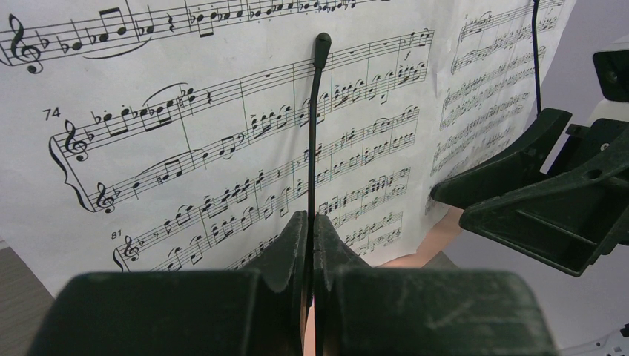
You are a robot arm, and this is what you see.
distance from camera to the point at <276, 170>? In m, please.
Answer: 0.150
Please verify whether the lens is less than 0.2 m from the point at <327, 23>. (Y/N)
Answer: Y
